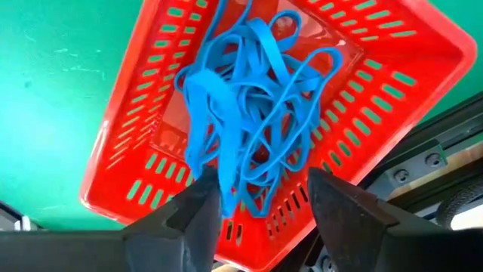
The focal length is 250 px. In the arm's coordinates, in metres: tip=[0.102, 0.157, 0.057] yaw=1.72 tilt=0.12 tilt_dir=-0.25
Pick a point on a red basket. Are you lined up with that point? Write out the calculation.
Red basket: at (410, 52)
Where the gripper would land: (266, 139)
Error right in the picture ≈ 0.061 m
Error up in the picture ≈ 0.050 m
Picture right, in the arm's axes = (cos(yaw), sin(yaw)) = (cos(1.72), sin(1.72)) = (-0.149, 0.989)
Picture up, in the arm's axes = (-sin(yaw), cos(yaw)) = (-0.989, -0.149)
Move = error right × picture right + error up × picture up = 0.061 × (-0.149, 0.989) + 0.050 × (-0.989, -0.149) = (-0.059, 0.053) m
Target = tip + move = (0.102, 0.157) + (-0.059, 0.053) = (0.043, 0.210) m
Length of the move = √((-0.059)² + 0.053²) = 0.079 m
Lined up (within 0.02 m)? 0.079 ≥ 0.02, so no
